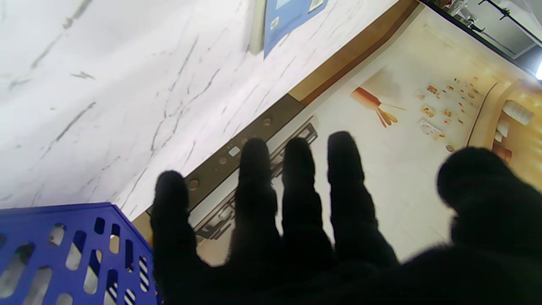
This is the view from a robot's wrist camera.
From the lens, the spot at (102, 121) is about 0.191 m away.
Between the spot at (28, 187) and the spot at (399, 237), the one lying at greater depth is the spot at (399, 237).
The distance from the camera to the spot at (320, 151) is 0.497 m.
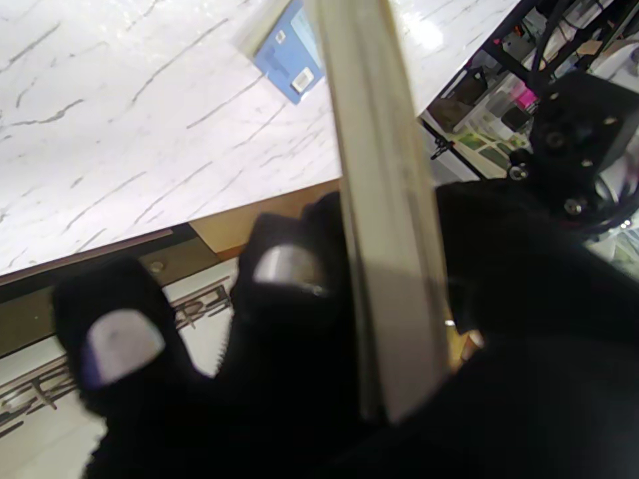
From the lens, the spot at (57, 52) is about 0.213 m away.
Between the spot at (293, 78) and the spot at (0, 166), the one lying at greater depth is the spot at (293, 78).
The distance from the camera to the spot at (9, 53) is 0.193 m.
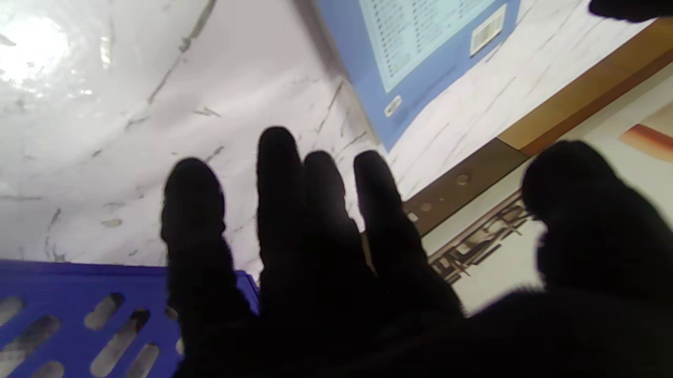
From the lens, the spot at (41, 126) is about 0.106 m away.
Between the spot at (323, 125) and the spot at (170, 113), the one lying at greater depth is the spot at (323, 125).
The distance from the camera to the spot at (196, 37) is 0.115 m.
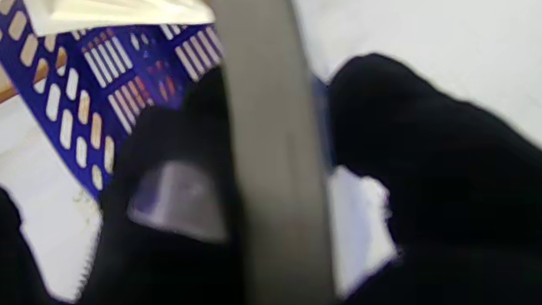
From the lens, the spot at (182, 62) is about 0.355 m away.
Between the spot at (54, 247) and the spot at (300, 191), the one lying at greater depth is the spot at (54, 247).
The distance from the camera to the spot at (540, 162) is 0.076 m.
